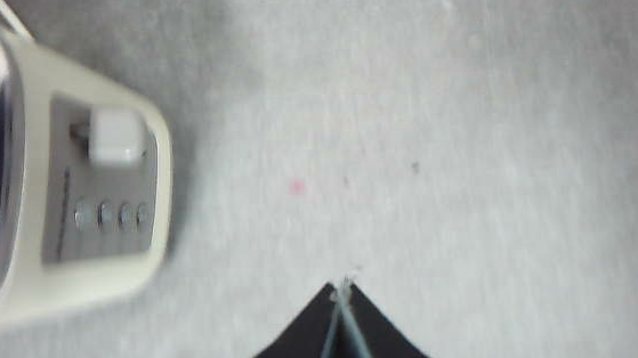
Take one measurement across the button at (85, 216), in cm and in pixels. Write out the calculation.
True size ≈ 1.6 cm
Edge pixels: (85, 200), (85, 229)
Size in the image = 229 - 200 = 29 px
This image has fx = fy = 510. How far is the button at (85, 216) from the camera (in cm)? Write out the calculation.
Distance from the camera = focal length × true size / size in the image = 510 × 1.6 / 29 = 28.1 cm
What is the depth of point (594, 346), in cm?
36.3
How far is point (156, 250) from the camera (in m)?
0.356
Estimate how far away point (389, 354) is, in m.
0.093
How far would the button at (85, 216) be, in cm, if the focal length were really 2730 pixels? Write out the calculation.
Distance from the camera = focal length × true size / size in the image = 2730 × 1.6 / 29 = 150.6 cm
